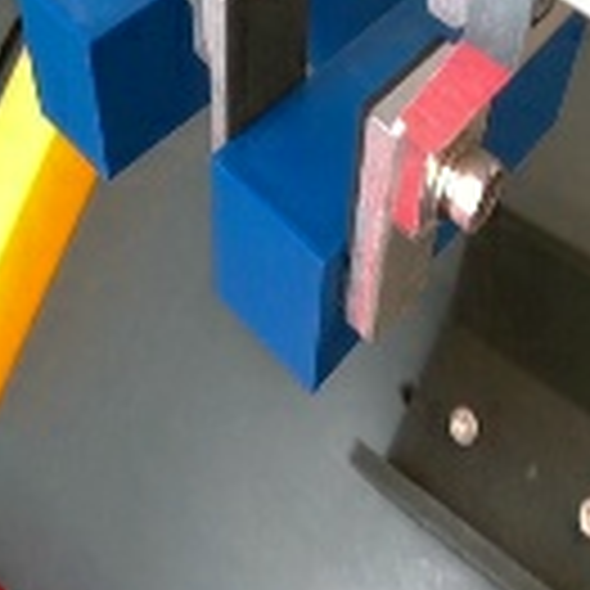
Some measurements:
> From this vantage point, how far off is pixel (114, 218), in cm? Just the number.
34.8
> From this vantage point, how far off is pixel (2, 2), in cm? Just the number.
38.8
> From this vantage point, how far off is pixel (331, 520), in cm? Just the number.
27.9
